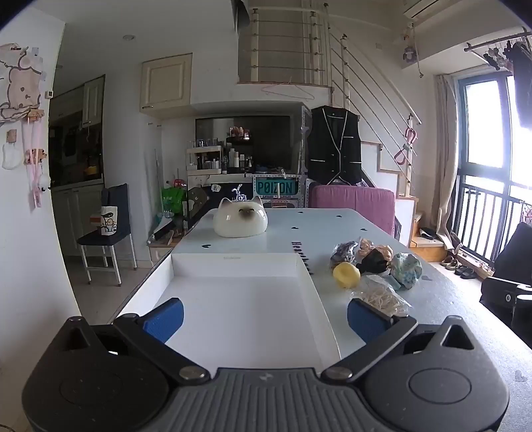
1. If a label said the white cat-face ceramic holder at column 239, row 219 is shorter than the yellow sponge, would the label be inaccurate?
Yes
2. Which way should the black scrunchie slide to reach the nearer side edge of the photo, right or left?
Right
